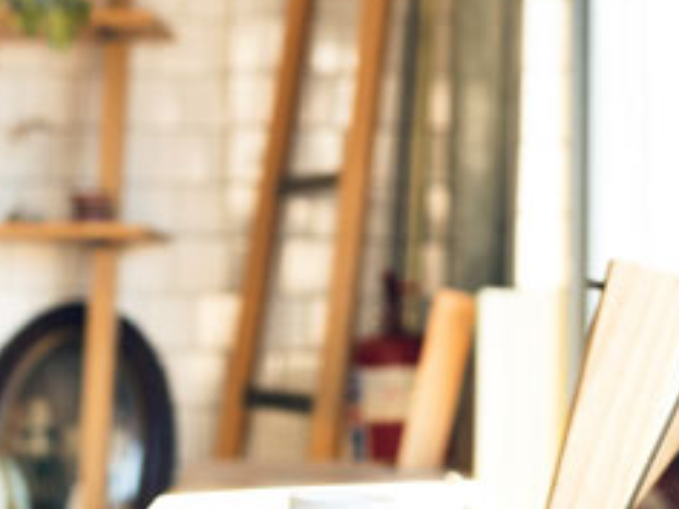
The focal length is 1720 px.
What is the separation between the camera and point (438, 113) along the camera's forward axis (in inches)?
187

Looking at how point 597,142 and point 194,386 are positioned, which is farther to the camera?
point 194,386

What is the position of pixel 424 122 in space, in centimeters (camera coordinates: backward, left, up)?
(-466, -22, 35)

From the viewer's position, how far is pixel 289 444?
4.85 m

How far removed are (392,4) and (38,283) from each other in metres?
1.30

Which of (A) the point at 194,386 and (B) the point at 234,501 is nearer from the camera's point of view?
(B) the point at 234,501

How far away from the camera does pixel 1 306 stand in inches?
197

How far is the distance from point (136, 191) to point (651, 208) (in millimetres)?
2427

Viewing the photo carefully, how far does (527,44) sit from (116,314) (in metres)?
1.74

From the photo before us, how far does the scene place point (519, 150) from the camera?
12.1 feet

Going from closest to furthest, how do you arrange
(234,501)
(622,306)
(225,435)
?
(622,306) < (234,501) < (225,435)

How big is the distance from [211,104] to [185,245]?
16.4 inches

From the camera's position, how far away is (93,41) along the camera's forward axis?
4.99 metres

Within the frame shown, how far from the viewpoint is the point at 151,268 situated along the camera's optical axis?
4.98 meters

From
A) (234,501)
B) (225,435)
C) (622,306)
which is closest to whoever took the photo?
(622,306)

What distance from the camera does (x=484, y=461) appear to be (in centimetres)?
328

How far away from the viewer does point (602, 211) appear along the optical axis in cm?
336

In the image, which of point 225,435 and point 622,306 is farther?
point 225,435

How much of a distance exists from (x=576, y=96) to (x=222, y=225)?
171cm

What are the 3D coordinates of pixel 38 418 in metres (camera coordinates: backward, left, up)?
(-4.91, 0.87, -0.47)

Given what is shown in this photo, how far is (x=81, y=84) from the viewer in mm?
5032

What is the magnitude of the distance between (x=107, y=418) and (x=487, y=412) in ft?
5.56

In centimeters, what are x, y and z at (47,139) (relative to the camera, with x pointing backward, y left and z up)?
(-503, 86, 34)
